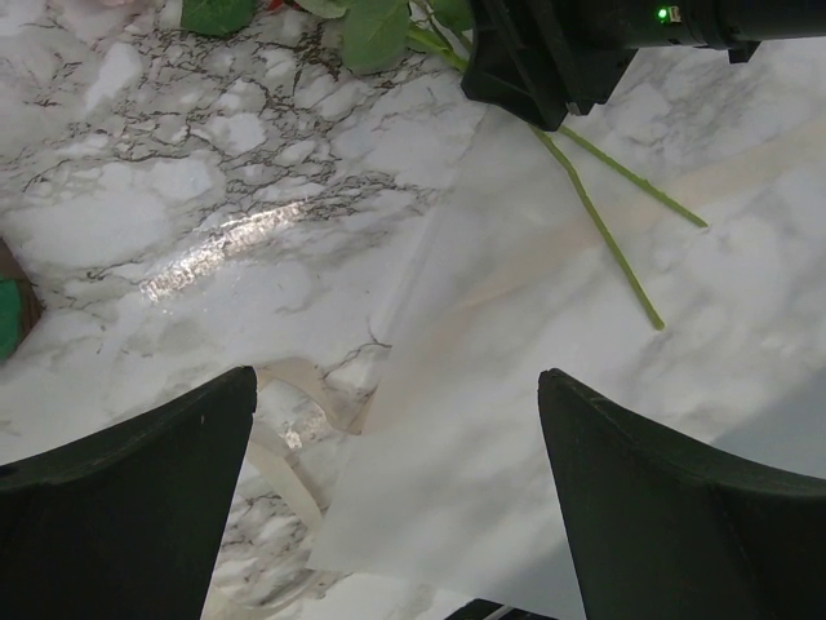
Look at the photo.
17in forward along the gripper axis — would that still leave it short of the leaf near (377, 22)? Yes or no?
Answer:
no
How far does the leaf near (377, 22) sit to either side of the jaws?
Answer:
For the leaf near (377, 22): 1.4cm left.
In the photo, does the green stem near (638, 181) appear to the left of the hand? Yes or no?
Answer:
no
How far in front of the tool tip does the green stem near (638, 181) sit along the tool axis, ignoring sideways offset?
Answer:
21.7cm or so.
